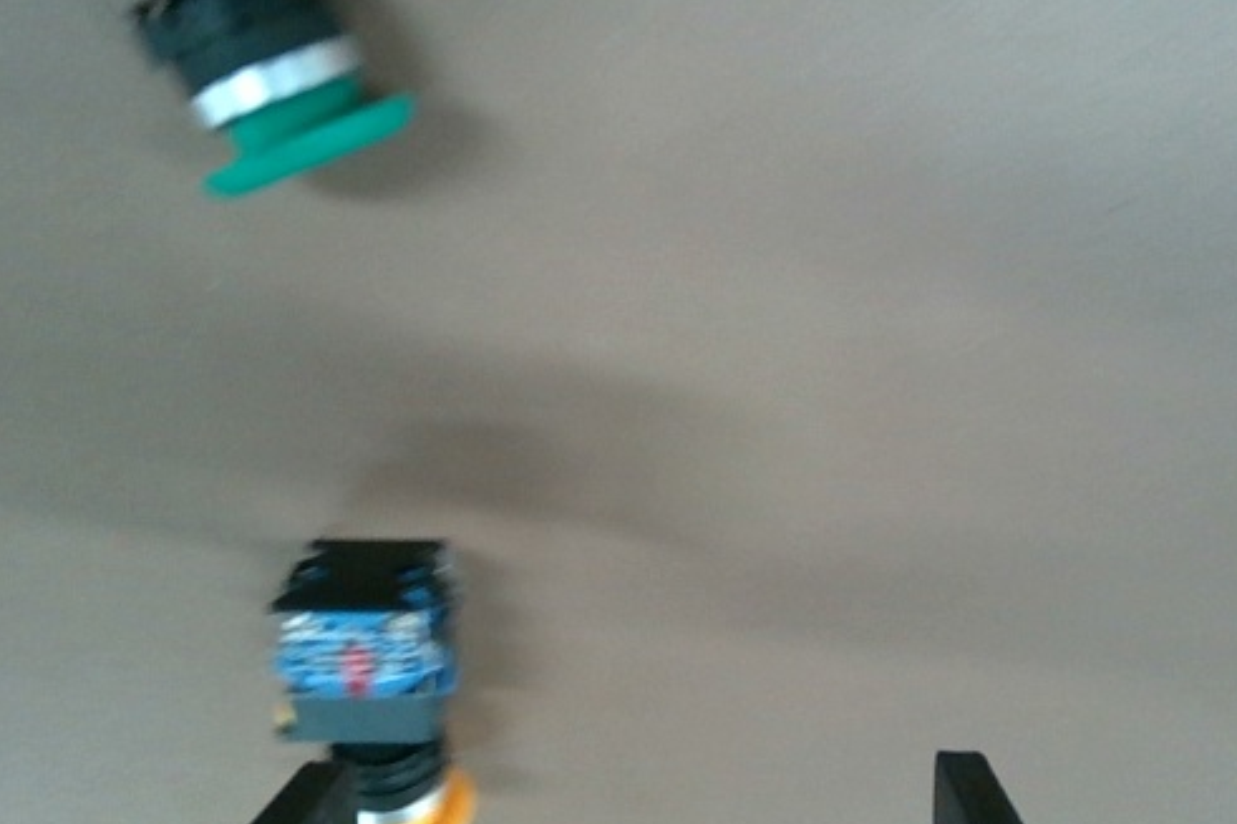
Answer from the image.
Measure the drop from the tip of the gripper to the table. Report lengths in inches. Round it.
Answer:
3
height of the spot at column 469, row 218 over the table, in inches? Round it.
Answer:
0
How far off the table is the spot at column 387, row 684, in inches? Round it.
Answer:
1
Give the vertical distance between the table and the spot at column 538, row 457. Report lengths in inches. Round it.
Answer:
0
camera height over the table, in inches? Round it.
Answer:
8
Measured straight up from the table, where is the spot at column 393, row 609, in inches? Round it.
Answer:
1
